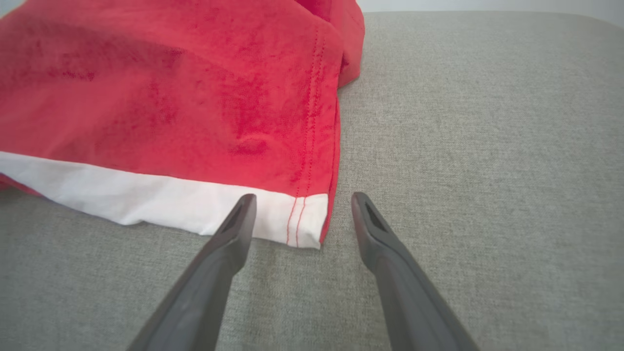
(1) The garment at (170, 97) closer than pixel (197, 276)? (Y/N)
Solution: N
